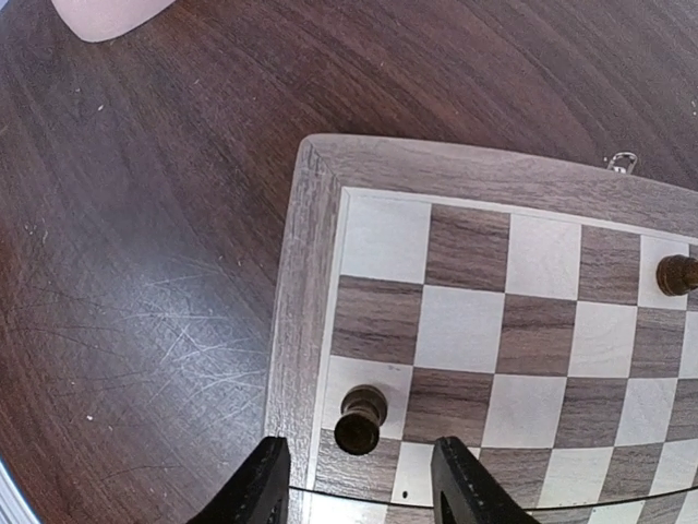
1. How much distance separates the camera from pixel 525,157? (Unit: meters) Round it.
0.13 m
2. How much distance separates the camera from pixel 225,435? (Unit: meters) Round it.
0.16 m
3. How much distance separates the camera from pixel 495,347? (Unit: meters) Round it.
0.13 m
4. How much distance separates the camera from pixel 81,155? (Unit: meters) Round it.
0.19 m
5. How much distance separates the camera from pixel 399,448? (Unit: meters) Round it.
0.13 m
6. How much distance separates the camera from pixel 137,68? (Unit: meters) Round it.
0.19 m
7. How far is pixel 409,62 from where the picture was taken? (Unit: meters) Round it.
0.17 m
